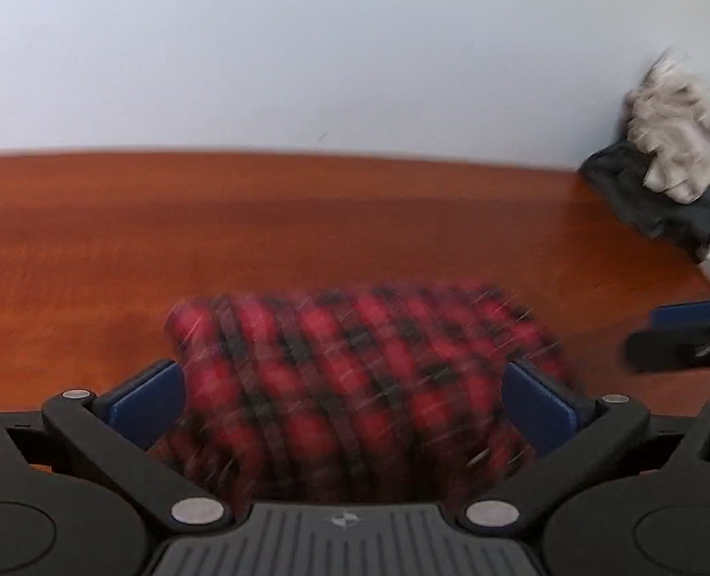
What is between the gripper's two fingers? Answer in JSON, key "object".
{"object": "red and black checked cloth"}

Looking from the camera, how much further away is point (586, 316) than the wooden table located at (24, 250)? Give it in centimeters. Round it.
17

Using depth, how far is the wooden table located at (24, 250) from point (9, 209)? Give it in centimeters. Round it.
6

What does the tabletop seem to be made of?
Reddish-brown wood

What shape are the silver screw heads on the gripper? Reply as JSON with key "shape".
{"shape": "round"}

